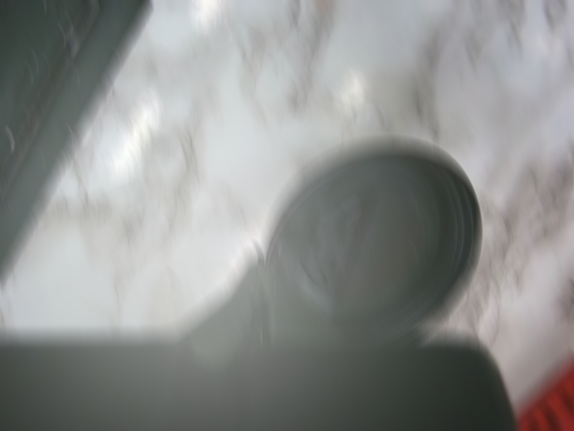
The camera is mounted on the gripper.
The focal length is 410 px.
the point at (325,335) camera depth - 3.1 in
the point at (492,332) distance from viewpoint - 12.9 in
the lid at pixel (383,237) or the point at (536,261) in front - the lid at pixel (383,237)
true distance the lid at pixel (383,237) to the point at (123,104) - 8.0 in
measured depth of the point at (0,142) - 11.0 in
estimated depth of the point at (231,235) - 11.8 in
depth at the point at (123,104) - 10.8 in
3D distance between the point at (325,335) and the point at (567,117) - 11.5 in
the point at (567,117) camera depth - 11.2 in
